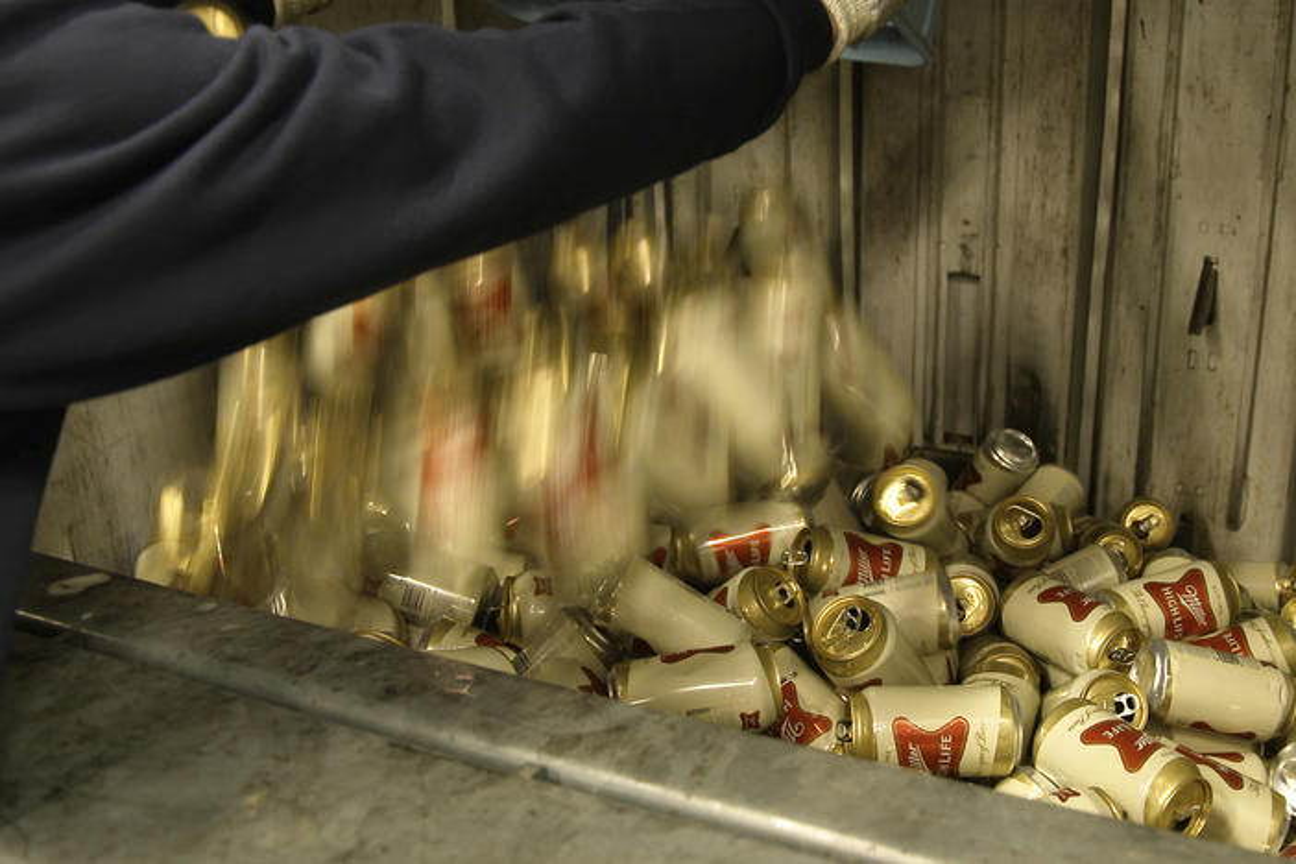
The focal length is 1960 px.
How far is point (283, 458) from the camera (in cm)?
122.2
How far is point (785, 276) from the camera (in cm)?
123.5
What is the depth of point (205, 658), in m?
0.982
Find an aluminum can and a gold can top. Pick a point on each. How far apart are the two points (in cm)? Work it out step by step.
Aluminum can: pixel (1123, 767), depth ≈ 123.5 cm
Gold can top: pixel (848, 634), depth ≈ 134.6 cm
Offset across the image ≈ 17.8 cm
Depth offset = 134.6 − 123.5 = 11.1 cm
Total distance = √(offset across the image² + depth offset²) = √(17.8² + 11.1²) = 21.0 cm
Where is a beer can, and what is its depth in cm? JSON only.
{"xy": [938, 728], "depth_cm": 125.7}
